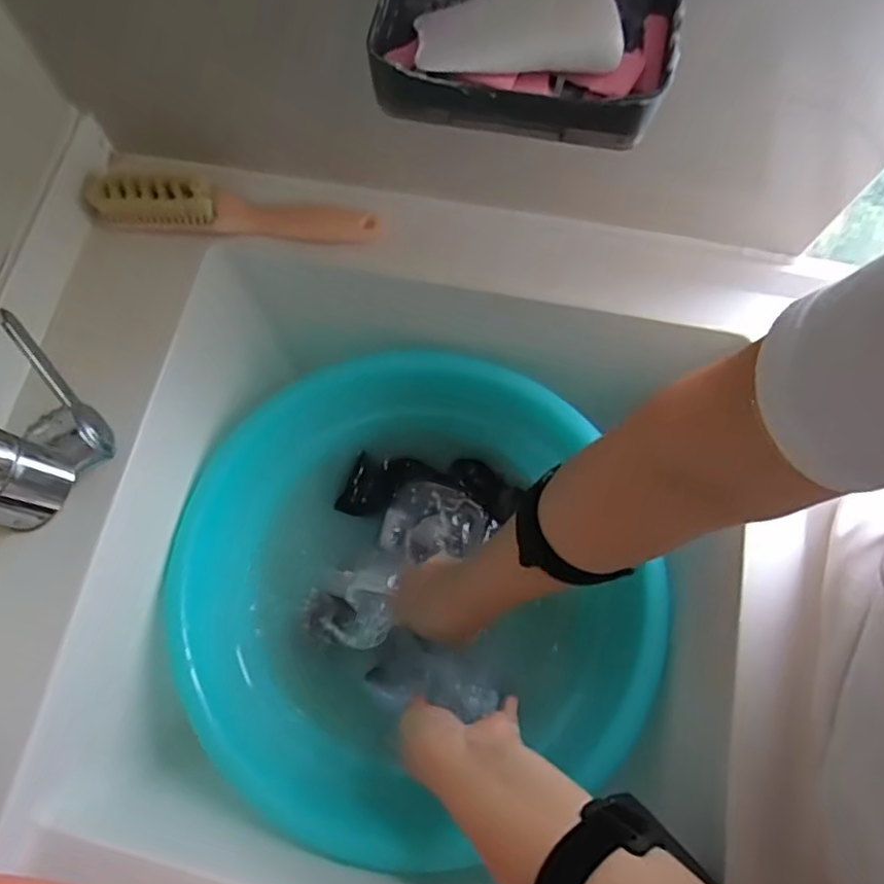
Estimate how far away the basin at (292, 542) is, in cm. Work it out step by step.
Edges: (413, 348), (413, 877)
Real size ~ 44.7 cm
Size in pixels = 877 - 348 = 529 px
Focal length ~ 630 px
Distance = focal length * real size / size in pixels = 630 * 44.7 / 529 = 53.2 cm
